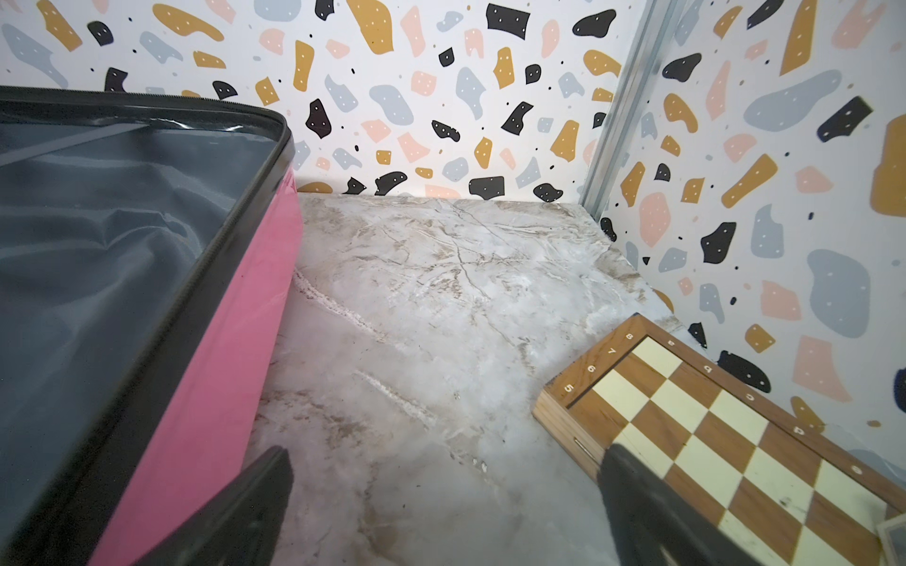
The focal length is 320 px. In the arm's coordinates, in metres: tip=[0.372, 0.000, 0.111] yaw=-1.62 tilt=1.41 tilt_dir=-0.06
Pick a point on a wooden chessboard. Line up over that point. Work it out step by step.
Wooden chessboard: pixel (797, 502)
Spot straight below the gripper: below the picture
Gap right in the picture ≈ 0.183 m
Gap up in the picture ≈ 0.024 m
Picture right, in the arm's axes = (cos(yaw), sin(yaw)) = (cos(-1.62), sin(-1.62)) = (-0.049, -0.999)
Picture up, in the arm's axes = (-sin(yaw), cos(yaw)) = (0.999, -0.049)
Move = gap right × picture right + gap up × picture up = 0.183 × (-0.049, -0.999) + 0.024 × (0.999, -0.049) = (0.015, -0.184) m
Target = tip + move = (0.372, 0.000) + (0.015, -0.184) = (0.387, -0.184) m
Length of the move = √(0.015² + (-0.184)²) = 0.185 m
Already lined up (within 0.02 m)? 0.185 ≥ 0.02, so no
